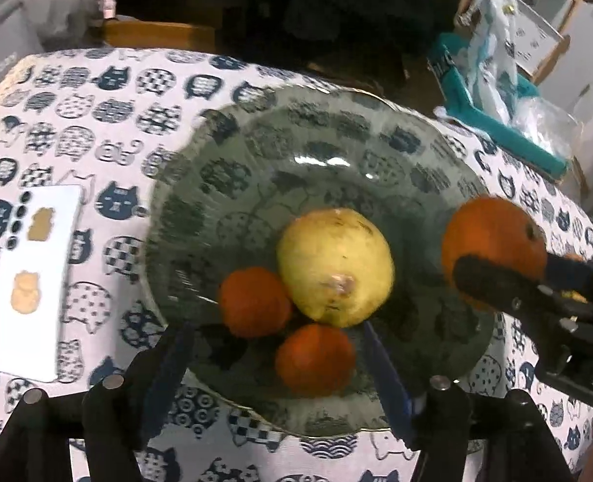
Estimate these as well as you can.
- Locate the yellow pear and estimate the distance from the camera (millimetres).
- (334,265), 149 mm
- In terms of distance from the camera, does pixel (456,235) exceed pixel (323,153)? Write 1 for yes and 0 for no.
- 0
